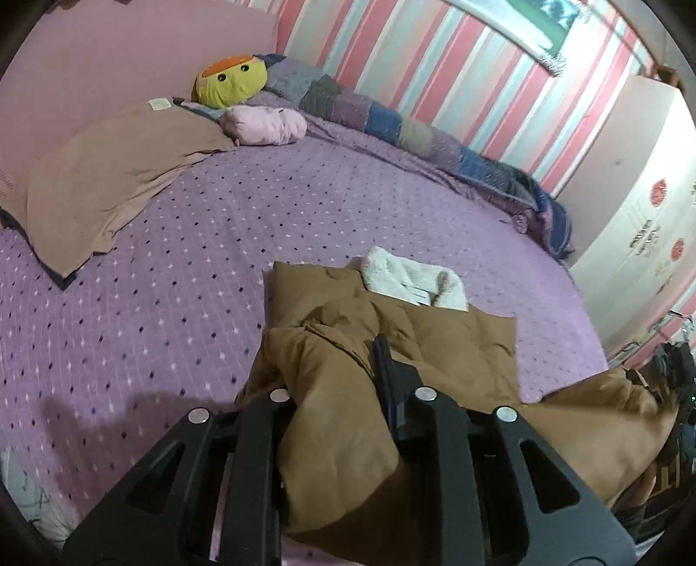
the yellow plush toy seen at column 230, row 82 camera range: 798 millimeters
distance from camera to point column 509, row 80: 1103 millimeters
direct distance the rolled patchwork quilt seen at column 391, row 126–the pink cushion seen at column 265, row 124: 602 millimeters
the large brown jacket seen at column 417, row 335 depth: 399 millimeters
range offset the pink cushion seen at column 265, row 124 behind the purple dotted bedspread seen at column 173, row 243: 328 millimeters
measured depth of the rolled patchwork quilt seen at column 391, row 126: 1083 millimeters
